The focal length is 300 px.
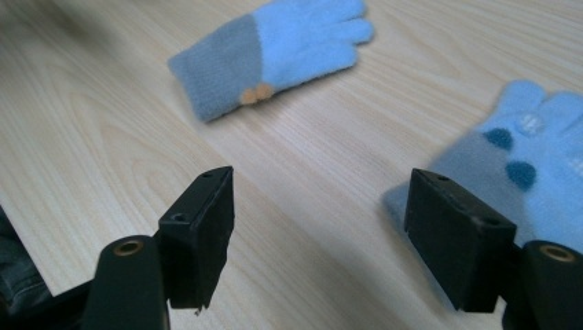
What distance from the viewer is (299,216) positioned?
15.0cm

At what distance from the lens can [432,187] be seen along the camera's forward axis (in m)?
0.087

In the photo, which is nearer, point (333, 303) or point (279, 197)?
point (333, 303)

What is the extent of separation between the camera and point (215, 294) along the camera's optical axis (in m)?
0.137

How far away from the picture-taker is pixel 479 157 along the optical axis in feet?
0.457

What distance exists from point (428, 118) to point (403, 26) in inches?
2.92

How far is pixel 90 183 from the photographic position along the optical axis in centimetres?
17.0

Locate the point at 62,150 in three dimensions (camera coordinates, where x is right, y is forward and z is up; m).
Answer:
(-0.140, 0.182, 0.009)

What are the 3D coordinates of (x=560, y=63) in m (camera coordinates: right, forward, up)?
(0.157, 0.173, 0.059)

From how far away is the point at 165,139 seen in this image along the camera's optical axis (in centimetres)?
17.9

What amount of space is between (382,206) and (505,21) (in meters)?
0.153

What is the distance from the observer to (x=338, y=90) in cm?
18.2

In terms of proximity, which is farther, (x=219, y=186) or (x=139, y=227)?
(x=139, y=227)

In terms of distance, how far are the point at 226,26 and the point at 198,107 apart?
6.3 cm

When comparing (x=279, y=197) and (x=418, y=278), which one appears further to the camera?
(x=279, y=197)

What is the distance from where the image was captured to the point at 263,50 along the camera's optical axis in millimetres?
187

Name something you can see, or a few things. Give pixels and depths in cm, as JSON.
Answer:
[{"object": "plain glove", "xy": [275, 47], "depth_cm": 18.7}]

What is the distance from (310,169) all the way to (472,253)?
9.9 centimetres
